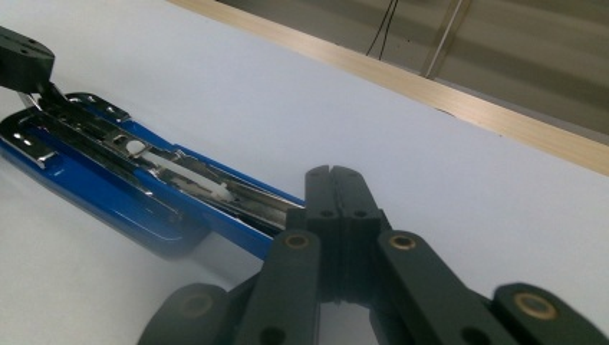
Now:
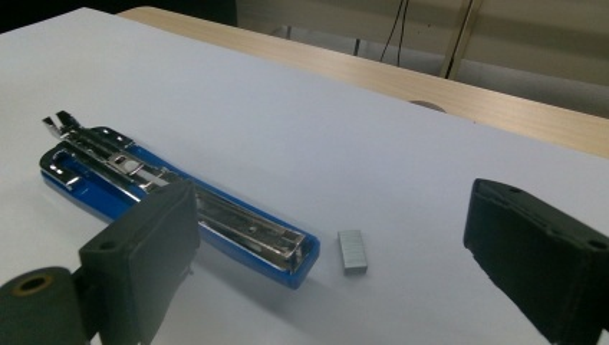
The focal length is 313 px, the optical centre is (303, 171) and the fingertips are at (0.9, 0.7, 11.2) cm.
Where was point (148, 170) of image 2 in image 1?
[157, 153]
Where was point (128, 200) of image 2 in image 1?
[127, 187]
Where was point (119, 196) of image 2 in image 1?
[114, 181]
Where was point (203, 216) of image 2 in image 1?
[240, 210]
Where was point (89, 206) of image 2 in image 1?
[68, 191]
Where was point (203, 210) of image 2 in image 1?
[237, 204]
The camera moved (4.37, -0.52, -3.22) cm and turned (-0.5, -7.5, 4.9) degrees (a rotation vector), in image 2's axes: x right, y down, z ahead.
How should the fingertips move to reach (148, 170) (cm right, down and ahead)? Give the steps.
Match in image 1: (157, 153)
Lens distortion: small
With the camera's turn undone = (157, 153) rotated by (0.5, 7.5, -4.9) degrees = (203, 161)
Parallax in x = 203 − 148 = 55 px
Pixels from centre = 203 − 303 = -100 px
Depth = (focal length × move right − pixels from centre × move ahead) / parallax = (313 × 4.37 − (-100) × (-3.22)) / 55 = (1367.81 − 322) / 55 = 1045.81 / 55 = 19.0 cm
Right of the camera = (x − centre x) × depth / focal length = (148 − 303) × 19.0 / 313 = -9.4 cm
Down from the camera = (y − centre y) × depth / focal length = (170 − 171) × 19.0 / 313 = -0.1 cm
Offset = (right, down, depth) − fingertips = (-9.4, -0.1, 19.0) − (0.9, 0.7, 11.2) = (-10.3, -0.8, 7.8) cm
If I closed now, would that point be between the fingertips? no
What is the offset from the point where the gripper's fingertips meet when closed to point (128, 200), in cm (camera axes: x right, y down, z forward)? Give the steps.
Match in image 1: (127, 187)
Lens distortion: small
With the camera's turn undone = (127, 187) rotated by (0.5, 7.5, -4.9) degrees = (179, 196)
Parallax in x = 179 − 128 = 51 px
Pixels from centre = 179 − 303 = -124 px
Depth = (focal length × move right − pixels from centre × move ahead) / parallax = (313 × 4.37 − (-124) × (-3.22)) / 51 = (1367.81 − 399.28) / 51 = 968.53 / 51 = 19.0 cm
Right of the camera = (x − centre x) × depth / focal length = (128 − 303) × 19.0 / 313 = -10.6 cm
Down from the camera = (y − centre y) × depth / focal length = (200 − 171) × 19.0 / 313 = 1.8 cm
Offset = (right, down, depth) − fingertips = (-10.6, 1.8, 19.0) − (0.9, 0.7, 11.2) = (-11.5, 1.1, 7.8) cm
If I closed now, would that point be between the fingertips? no
